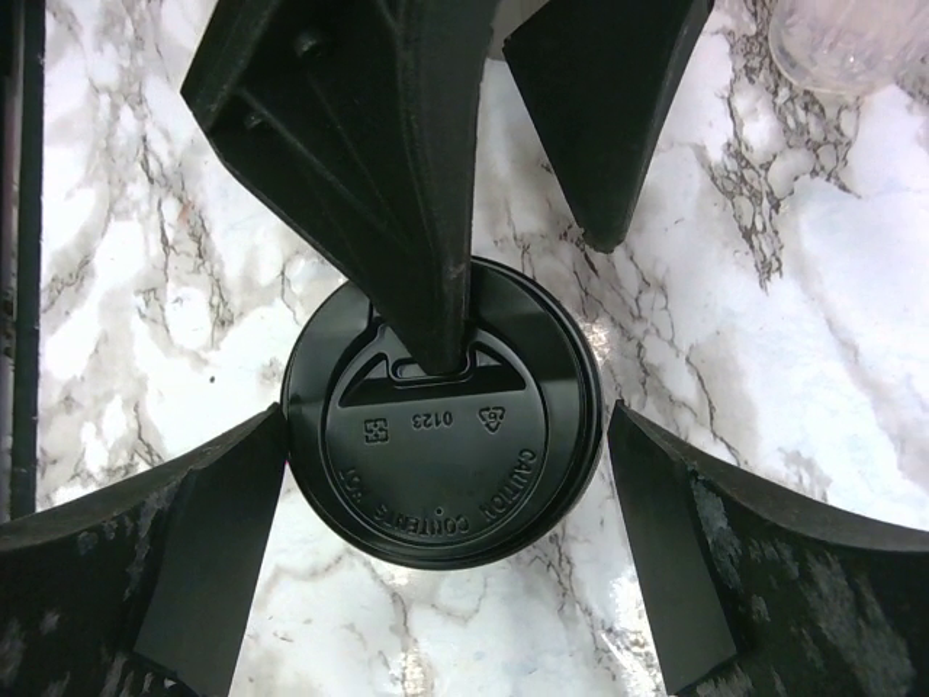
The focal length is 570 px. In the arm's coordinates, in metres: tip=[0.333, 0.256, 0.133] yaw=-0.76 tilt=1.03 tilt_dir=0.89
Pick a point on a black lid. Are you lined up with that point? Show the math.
Black lid: at (446, 471)
Where the gripper would land, going straight down: (445, 426)
Error right in the image ≈ 0.000 m
Error up in the image ≈ -0.011 m
Image right, in the arm's axes = (cos(yaw), sin(yaw)) = (cos(-0.76), sin(-0.76)) = (0.725, -0.689)
Image up, in the arm's axes = (-sin(yaw), cos(yaw)) = (0.689, 0.725)
Move = error right × image right + error up × image up = 0.000 × (0.725, -0.689) + (-0.011) × (0.689, 0.725) = (-0.008, -0.008) m
Goal = tip + move = (0.333, 0.256) + (-0.008, -0.008) = (0.325, 0.248) m
Distance to move = √((-0.008)² + (-0.008)²) = 0.011 m
Lined up (within 0.02 m)? 0.011 < 0.02, so yes
